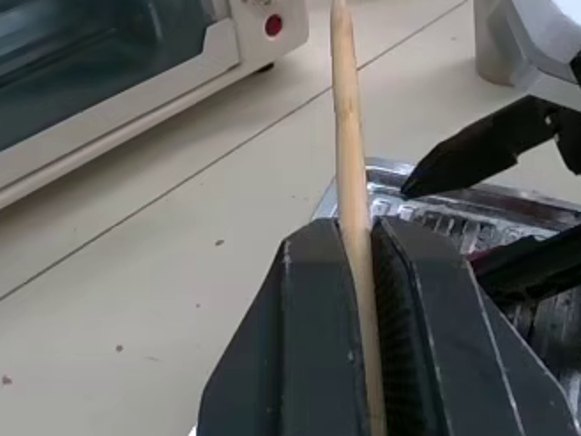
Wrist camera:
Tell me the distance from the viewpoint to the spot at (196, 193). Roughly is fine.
14 in.
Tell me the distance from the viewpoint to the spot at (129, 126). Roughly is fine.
15 in.
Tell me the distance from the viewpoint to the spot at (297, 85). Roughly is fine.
17 in.
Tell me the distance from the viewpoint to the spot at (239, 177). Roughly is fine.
15 in.
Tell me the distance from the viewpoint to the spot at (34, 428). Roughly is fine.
11 in.
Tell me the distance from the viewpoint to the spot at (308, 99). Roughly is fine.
17 in.
